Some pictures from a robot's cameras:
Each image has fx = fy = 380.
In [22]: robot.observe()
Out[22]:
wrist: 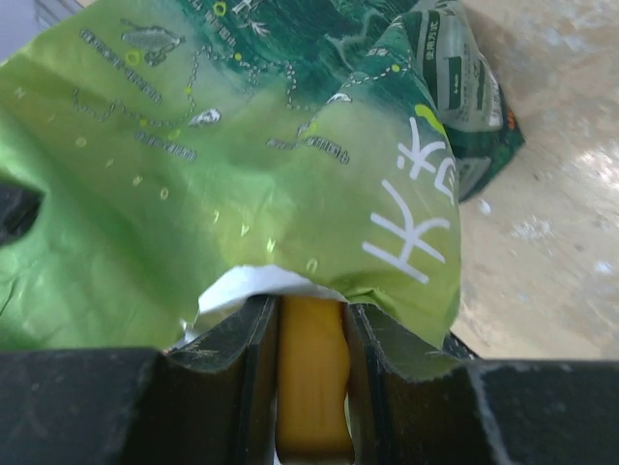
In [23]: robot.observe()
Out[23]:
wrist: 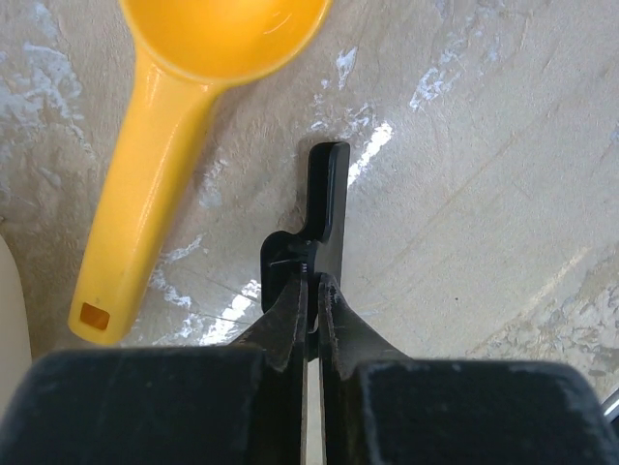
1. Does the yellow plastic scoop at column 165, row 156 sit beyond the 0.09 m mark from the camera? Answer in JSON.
{"estimate": true}
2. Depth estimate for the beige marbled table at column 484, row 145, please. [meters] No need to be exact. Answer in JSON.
{"estimate_m": 0.17}
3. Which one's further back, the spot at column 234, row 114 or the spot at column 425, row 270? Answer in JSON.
{"estimate": "spot at column 425, row 270"}
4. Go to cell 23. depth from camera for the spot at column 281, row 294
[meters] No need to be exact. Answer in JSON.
{"estimate_m": 0.12}
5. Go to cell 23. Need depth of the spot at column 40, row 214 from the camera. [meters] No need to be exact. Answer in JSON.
{"estimate_m": 0.15}
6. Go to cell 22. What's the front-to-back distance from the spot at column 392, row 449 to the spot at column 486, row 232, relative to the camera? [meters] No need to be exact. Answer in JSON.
{"estimate_m": 0.20}
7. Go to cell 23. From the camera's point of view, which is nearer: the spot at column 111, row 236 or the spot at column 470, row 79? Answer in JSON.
{"estimate": "spot at column 111, row 236"}
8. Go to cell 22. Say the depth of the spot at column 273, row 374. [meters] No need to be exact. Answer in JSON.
{"estimate_m": 0.10}
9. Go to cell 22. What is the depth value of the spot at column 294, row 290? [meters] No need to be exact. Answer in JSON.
{"estimate_m": 0.12}
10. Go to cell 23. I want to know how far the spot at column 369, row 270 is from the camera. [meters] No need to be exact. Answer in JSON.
{"estimate_m": 0.18}
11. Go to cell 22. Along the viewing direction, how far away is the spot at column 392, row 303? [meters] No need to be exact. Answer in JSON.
{"estimate_m": 0.12}
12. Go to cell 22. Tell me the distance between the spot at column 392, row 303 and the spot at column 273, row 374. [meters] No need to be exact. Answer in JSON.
{"estimate_m": 0.04}
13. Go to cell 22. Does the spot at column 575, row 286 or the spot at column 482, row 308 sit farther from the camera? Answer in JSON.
{"estimate": "spot at column 482, row 308"}
